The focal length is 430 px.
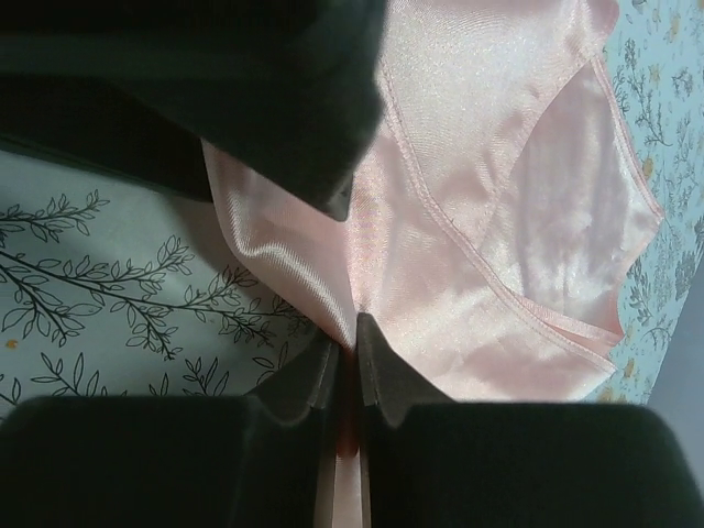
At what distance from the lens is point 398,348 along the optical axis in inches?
7.11

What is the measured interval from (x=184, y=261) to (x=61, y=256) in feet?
0.097

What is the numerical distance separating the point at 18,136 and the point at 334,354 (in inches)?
3.18

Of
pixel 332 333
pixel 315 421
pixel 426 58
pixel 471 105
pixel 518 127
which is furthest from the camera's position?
pixel 518 127

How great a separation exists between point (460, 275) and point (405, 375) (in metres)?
0.116

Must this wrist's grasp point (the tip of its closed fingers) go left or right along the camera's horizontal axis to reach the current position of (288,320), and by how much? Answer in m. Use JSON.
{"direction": "left", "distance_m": 0.020}

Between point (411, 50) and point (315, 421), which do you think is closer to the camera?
point (315, 421)

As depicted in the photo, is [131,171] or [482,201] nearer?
[131,171]

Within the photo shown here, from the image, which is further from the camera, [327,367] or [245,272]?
[245,272]

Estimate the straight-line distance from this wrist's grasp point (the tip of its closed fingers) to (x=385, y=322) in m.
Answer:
0.029

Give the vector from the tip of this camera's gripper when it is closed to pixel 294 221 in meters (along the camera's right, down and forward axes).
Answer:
(-0.016, -0.034, -0.017)

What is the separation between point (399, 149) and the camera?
0.546ft

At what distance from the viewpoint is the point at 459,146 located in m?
0.188

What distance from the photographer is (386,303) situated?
173 mm

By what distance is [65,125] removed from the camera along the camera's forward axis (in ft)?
0.257

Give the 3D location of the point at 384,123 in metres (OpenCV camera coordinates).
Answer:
(0.012, -0.054, 0.159)

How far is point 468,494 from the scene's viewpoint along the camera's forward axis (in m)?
0.031

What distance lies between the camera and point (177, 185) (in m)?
0.108

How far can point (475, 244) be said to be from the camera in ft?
0.670

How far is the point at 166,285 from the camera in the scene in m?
0.121

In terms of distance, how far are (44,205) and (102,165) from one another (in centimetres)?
2.6

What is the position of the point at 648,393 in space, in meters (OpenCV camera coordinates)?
(0.295, 0.124, 0.426)

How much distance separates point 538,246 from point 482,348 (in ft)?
0.227

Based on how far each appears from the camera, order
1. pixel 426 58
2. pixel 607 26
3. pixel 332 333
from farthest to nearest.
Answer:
1. pixel 607 26
2. pixel 426 58
3. pixel 332 333

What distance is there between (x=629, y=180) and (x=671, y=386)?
275 millimetres

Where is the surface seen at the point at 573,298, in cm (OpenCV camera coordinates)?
(14.3, 1.9, 27.8)

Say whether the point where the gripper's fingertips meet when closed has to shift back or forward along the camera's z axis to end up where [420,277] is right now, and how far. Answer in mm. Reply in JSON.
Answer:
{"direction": "forward", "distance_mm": 34}
